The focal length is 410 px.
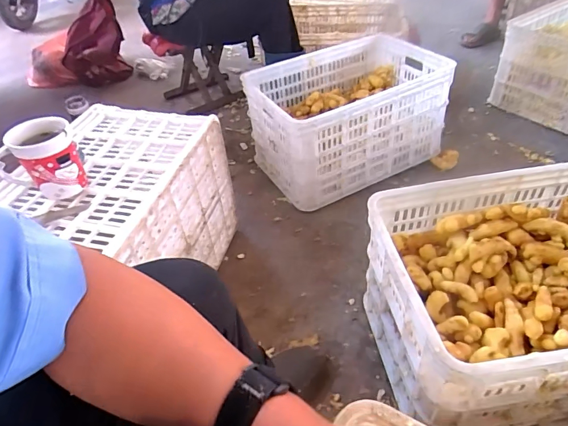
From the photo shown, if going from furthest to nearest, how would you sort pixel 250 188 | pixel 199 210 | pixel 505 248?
pixel 250 188
pixel 199 210
pixel 505 248

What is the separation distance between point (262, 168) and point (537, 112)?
960 millimetres

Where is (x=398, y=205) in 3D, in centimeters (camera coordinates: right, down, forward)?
(21.2, -1.3, 74.3)

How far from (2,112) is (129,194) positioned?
1.575 metres

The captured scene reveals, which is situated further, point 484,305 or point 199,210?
point 199,210

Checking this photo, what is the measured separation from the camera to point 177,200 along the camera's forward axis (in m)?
0.764

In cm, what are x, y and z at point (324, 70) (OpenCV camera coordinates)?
(12.8, -45.3, 128.1)

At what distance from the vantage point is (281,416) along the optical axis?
8.92 inches

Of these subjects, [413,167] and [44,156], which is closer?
[44,156]

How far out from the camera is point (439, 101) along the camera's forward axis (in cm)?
112.6

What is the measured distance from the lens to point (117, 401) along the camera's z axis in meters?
0.258

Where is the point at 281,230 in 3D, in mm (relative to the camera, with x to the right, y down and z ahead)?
(-6, 47, 1094)

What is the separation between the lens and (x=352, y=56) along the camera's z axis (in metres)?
1.320

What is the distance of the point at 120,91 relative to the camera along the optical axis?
1.868 metres

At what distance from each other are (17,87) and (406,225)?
1948 millimetres

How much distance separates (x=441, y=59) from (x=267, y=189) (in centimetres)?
62.9

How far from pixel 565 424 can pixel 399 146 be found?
761 mm

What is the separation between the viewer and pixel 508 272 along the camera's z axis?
733 millimetres

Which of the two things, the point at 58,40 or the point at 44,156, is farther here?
the point at 58,40

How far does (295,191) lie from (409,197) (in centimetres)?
46.6

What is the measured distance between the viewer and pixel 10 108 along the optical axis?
186.5 centimetres

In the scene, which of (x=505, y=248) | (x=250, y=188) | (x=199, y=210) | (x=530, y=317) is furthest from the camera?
(x=250, y=188)

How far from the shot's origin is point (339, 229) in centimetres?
108.8
